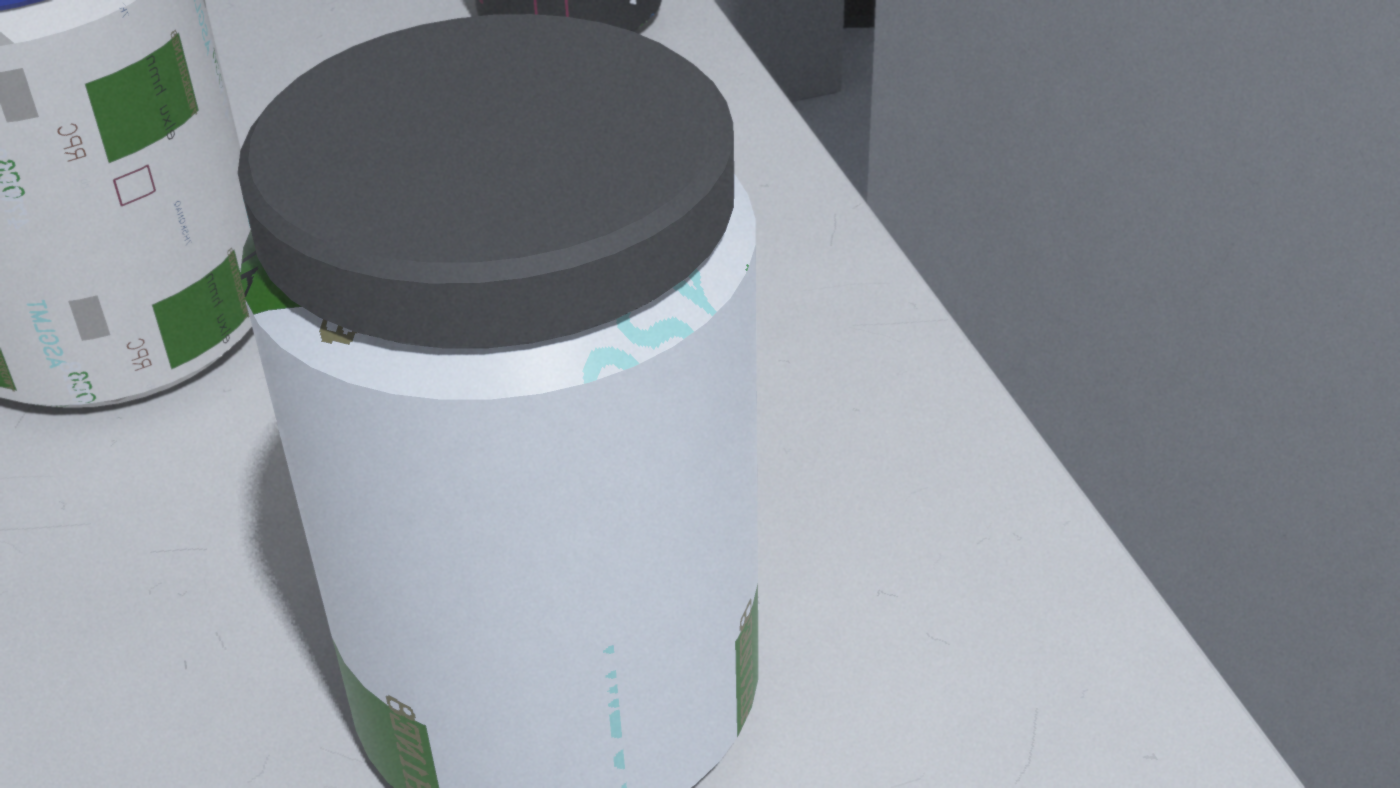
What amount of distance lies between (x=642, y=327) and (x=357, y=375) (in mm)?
41

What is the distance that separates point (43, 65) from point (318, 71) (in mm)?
110

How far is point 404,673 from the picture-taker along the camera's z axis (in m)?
0.28

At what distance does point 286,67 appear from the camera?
1.755 feet

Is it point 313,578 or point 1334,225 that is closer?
point 313,578

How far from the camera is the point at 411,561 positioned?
259 millimetres

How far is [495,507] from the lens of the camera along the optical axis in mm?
248

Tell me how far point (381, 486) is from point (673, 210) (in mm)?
61

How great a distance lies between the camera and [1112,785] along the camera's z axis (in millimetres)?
315

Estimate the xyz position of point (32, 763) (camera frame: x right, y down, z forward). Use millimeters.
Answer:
(-131, 73, 326)

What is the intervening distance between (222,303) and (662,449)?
0.19 m

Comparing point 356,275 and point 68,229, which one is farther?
point 68,229

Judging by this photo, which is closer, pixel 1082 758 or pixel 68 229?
pixel 1082 758

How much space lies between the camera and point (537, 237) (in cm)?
22.9

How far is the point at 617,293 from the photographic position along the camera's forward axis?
234 millimetres

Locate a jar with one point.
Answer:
[517,396]

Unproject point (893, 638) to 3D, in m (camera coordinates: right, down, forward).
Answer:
(0.040, 0.051, 0.344)

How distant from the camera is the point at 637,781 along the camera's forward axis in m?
0.30
